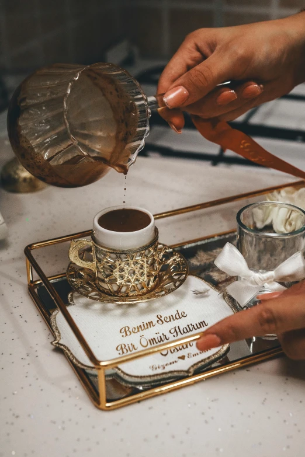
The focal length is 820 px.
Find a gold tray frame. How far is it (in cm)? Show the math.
Position in the image: (144, 353)
Edge pixels: (69, 360), (302, 185)
Apparent size = √((302 − 69)² + (360 − 185)²) = 291 px
Physical size ≈ 24.7 cm
Distance from the camera = focal length × physical size / apparent size = 820 × 24.7 / 291 = 69.6 cm
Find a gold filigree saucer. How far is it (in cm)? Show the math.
Position in the image: (161, 289)
Edge pixels: (71, 286), (188, 271)
Apparent size = √((188 − 71)² + (286 − 271)²) = 118 px
Physical size ≈ 11.6 cm
Distance from the camera = focal length × physical size / apparent size = 820 × 11.6 / 118 = 80.6 cm
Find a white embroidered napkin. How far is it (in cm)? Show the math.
Position in the image: (145, 330)
Edge pixels: (54, 342), (231, 312)
Apparent size = √((231 − 54)² + (342 − 312)²) = 180 px
Physical size ≈ 16.3 cm
Distance from the camera = focal length × physical size / apparent size = 820 × 16.3 / 180 = 74.3 cm
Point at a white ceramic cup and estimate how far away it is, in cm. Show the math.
Position in the image: (120, 257)
Edge pixels: (72, 240), (158, 271)
Apparent size = √((158 − 72)² + (271 − 240)²) = 91 px
Physical size ≈ 8.5 cm
Distance from the camera = focal length × physical size / apparent size = 820 × 8.5 / 91 = 76.6 cm
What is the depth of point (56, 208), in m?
0.991
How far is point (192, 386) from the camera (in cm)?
68.9
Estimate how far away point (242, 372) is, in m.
0.702
